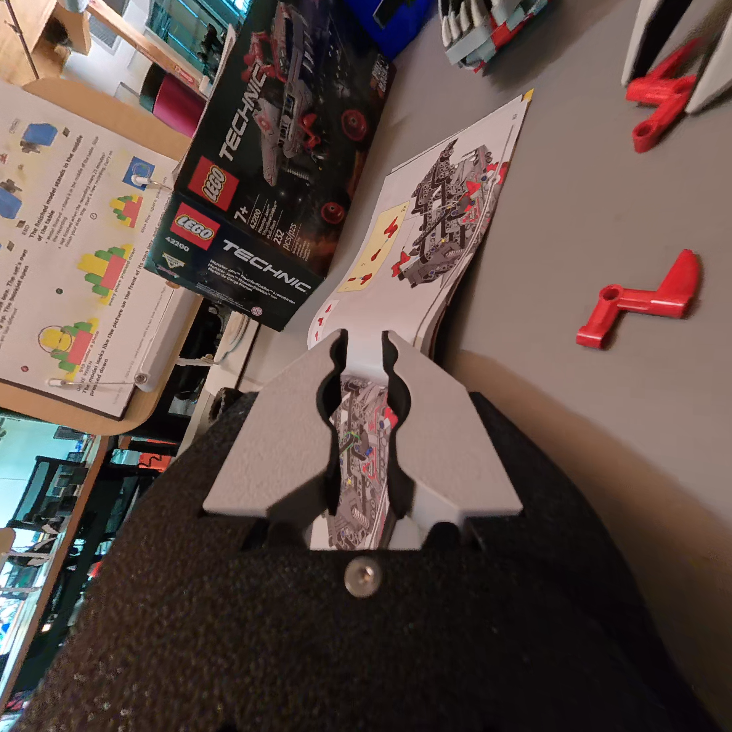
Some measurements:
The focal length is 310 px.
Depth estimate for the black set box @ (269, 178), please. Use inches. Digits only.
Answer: 11
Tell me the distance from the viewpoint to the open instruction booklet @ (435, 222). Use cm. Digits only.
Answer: 21
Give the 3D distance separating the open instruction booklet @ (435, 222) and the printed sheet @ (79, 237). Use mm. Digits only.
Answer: 371
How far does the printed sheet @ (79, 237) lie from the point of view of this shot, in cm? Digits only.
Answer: 32
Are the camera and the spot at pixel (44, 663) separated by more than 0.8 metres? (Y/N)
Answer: Y
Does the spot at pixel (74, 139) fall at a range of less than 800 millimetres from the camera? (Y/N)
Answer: Y
